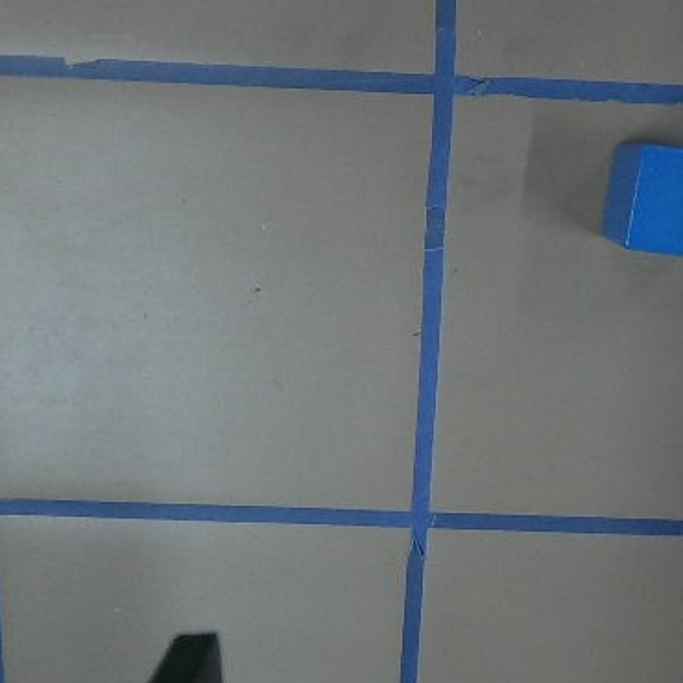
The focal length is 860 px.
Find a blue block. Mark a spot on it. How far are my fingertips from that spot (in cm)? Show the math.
Where the fingertips would meet: pixel (476, 646), depth ~ 16.0 cm
Blue block: pixel (674, 194), depth ~ 40.4 cm
Ahead = object depth - fingertip depth = 40.4 - 16.0 = 24.4 cm
Right of the fingertips ~ 11.1 cm
Down from the fingertips ~ -12.5 cm
Total distance = sqrt(ahead**2 + right**2 + down**2) = sqrt(24.4**2 + 11.1**2 + (-12.5)**2) = 29.6 cm
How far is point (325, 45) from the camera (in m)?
0.43
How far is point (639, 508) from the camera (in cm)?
49.5
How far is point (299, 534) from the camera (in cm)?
49.4
